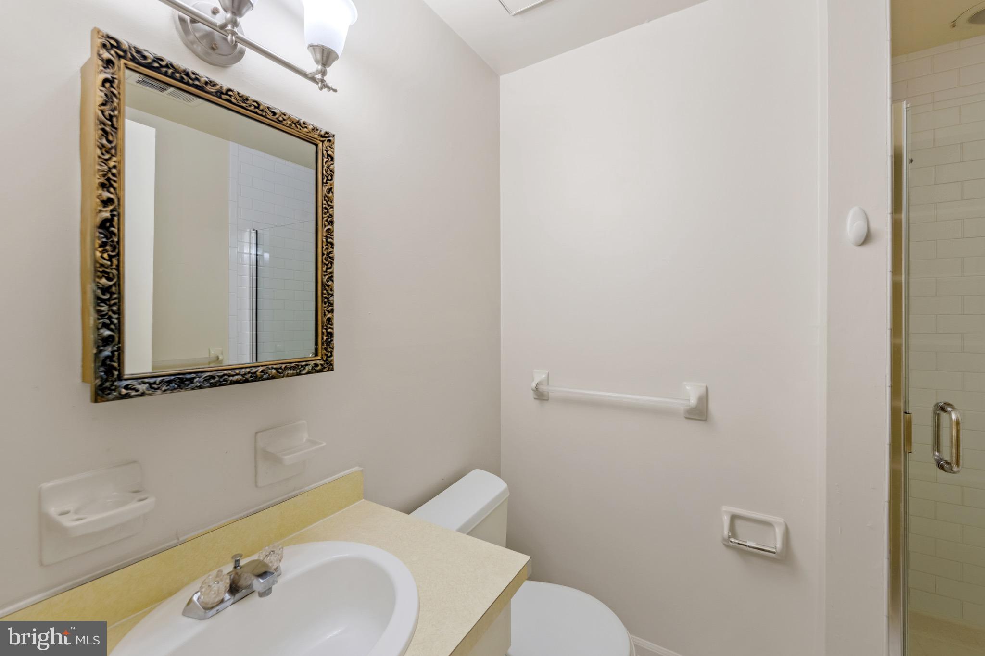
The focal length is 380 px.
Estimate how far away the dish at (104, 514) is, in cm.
62.2
